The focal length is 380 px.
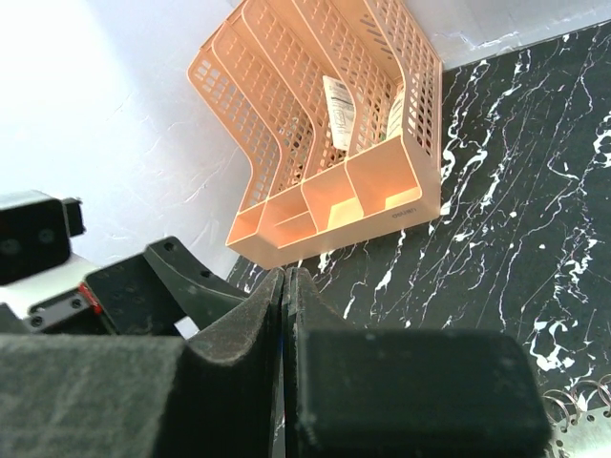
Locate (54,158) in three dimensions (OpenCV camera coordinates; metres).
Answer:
(-0.403, -0.118, 0.597)

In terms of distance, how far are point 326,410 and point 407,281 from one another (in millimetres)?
409

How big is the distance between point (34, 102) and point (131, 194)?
0.19 m

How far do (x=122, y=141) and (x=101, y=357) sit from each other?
70.5 cm

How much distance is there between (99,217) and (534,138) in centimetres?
64.9

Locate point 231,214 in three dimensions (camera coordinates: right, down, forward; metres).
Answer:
(-0.152, -0.037, 0.768)

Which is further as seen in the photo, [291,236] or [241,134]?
[241,134]

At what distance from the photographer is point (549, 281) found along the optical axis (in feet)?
1.03

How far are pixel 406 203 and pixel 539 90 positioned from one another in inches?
8.16

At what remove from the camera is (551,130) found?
1.288 ft

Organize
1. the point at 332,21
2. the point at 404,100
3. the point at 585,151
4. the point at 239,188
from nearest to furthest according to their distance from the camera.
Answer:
the point at 585,151 → the point at 404,100 → the point at 332,21 → the point at 239,188

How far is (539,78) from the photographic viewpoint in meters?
0.44

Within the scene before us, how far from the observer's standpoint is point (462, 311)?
35.7 centimetres

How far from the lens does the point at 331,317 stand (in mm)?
94

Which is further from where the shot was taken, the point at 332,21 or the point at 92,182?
the point at 92,182

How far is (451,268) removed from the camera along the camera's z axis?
1.284 feet

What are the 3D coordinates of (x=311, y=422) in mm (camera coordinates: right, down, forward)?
(0, 16, 32)

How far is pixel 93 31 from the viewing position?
23.99 inches

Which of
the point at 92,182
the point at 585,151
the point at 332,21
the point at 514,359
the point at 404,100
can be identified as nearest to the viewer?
the point at 514,359

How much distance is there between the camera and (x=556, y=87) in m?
0.42

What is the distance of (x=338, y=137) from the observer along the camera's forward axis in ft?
1.85

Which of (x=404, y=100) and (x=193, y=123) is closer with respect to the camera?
(x=404, y=100)

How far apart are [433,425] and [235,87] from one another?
74.0cm
